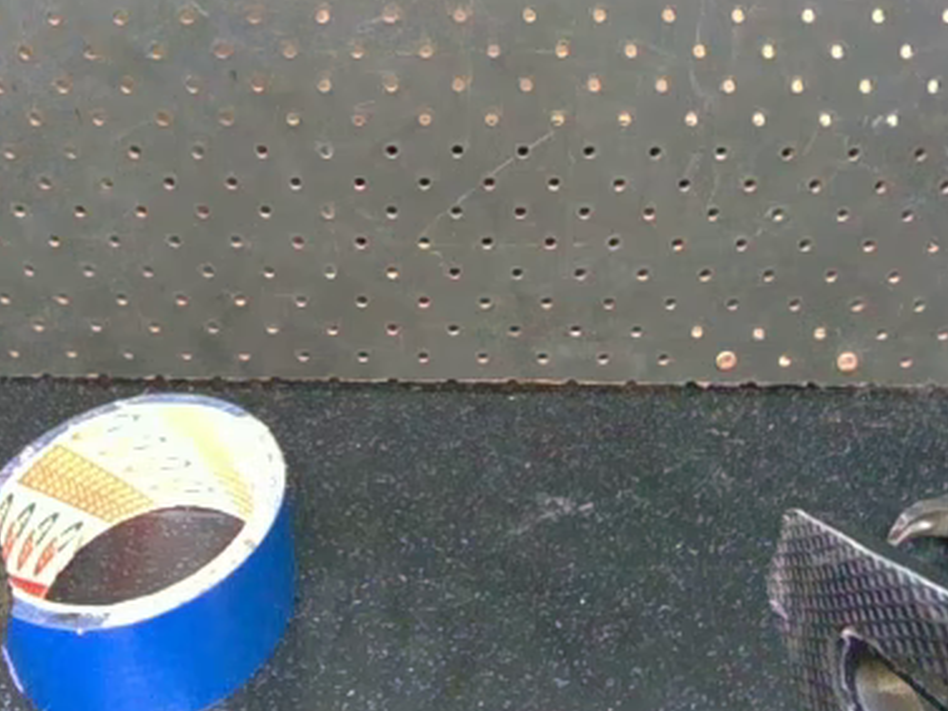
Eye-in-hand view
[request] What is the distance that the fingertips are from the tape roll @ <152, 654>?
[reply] The gap is 14.9 cm.
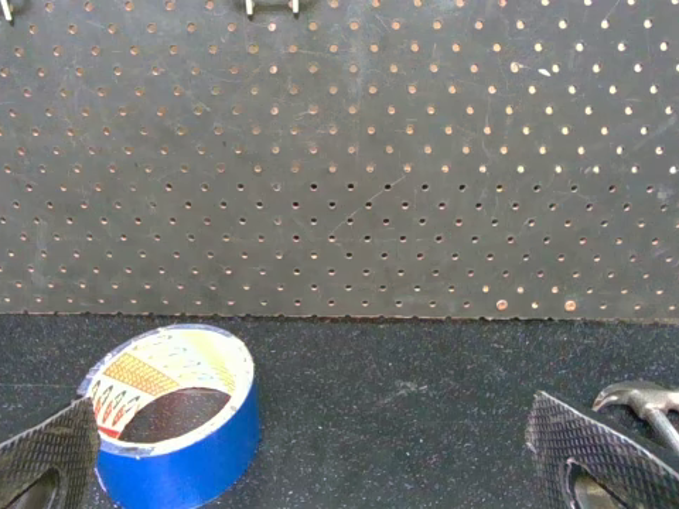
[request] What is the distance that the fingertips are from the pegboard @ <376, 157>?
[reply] The gap is 23.9 cm.
